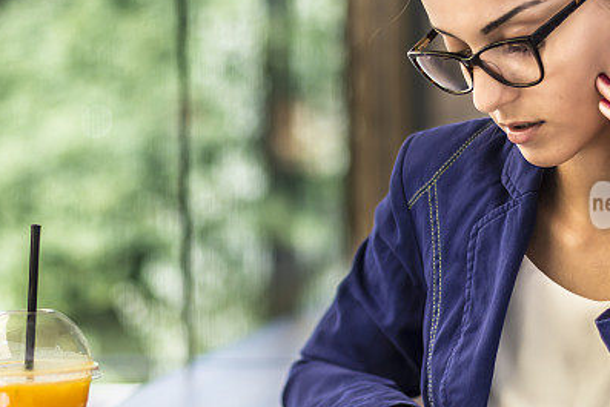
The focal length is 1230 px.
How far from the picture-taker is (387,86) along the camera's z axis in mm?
4990

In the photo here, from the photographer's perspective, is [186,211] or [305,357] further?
[186,211]

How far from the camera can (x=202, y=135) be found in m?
3.13

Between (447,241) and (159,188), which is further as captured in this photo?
(159,188)

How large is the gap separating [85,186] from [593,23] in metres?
1.60

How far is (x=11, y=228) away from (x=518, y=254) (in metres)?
1.01

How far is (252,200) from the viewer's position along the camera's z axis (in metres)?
3.52

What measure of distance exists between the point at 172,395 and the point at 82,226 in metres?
0.56

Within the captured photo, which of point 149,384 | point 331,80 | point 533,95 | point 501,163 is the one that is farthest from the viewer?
point 331,80

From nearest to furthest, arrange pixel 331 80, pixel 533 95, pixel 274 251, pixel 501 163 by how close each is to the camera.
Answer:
1. pixel 533 95
2. pixel 501 163
3. pixel 274 251
4. pixel 331 80

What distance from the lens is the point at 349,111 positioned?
15.3ft

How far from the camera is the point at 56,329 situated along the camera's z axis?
39.9 inches

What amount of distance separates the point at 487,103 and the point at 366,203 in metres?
3.62

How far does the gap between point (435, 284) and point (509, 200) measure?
0.12 metres

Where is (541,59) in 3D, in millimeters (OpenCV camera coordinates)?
(217, -132, 1128)

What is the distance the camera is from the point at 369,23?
4858 mm

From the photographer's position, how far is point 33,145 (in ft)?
7.50

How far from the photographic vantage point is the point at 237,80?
339 centimetres

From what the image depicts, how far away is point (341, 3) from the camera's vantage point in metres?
4.66

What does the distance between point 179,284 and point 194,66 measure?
0.56 m

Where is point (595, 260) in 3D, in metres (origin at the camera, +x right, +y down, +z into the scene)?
(0.30, 0.06, 1.28)

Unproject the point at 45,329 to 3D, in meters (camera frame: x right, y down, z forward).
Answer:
(-0.21, 0.10, 1.01)

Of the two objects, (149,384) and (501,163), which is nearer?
(501,163)
